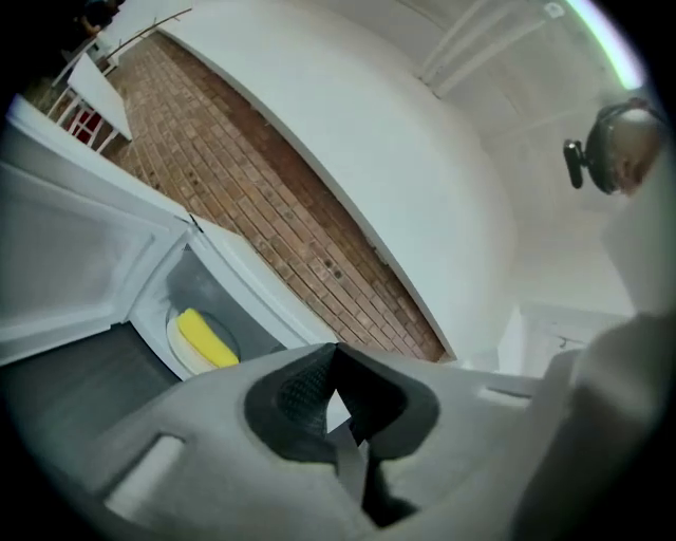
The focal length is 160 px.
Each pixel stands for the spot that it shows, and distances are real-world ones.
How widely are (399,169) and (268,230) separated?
702mm

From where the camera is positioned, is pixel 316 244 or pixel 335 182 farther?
pixel 316 244

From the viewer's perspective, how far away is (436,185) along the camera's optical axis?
2.525ft

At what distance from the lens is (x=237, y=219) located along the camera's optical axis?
63.0 centimetres

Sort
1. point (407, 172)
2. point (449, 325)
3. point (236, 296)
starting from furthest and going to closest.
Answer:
1. point (449, 325)
2. point (407, 172)
3. point (236, 296)

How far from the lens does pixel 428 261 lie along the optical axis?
2.519ft

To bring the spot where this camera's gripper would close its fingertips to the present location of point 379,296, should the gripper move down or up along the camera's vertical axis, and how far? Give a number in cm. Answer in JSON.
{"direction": "down", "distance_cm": 9.7}

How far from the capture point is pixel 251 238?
65.3 cm

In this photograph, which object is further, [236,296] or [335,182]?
[335,182]

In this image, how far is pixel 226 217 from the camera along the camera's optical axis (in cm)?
61.6

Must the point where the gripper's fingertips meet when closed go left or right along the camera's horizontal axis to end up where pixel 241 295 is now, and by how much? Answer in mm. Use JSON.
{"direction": "left", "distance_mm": 154}

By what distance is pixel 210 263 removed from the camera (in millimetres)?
203

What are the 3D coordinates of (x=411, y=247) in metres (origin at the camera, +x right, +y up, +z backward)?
(0.356, 0.102, -0.731)

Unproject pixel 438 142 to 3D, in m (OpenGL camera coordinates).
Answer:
(0.660, 0.832, -0.776)

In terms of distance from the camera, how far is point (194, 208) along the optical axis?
56.7 centimetres

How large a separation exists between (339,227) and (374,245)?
199 millimetres

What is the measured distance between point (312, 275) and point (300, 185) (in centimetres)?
43.4

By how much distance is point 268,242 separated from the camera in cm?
67.5

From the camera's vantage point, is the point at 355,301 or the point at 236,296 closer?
the point at 236,296

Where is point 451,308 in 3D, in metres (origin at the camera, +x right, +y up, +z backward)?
(0.696, -0.242, -0.844)

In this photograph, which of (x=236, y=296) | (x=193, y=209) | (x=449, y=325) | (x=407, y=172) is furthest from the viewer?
(x=449, y=325)

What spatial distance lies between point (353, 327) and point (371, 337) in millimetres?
136

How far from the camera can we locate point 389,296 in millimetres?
858

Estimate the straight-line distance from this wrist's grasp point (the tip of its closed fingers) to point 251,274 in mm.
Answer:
240

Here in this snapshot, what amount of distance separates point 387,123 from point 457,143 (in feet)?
2.213

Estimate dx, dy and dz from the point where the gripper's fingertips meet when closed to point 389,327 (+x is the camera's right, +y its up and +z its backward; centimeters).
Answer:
(28.8, -28.6, -76.1)

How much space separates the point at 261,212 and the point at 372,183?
51.7 centimetres
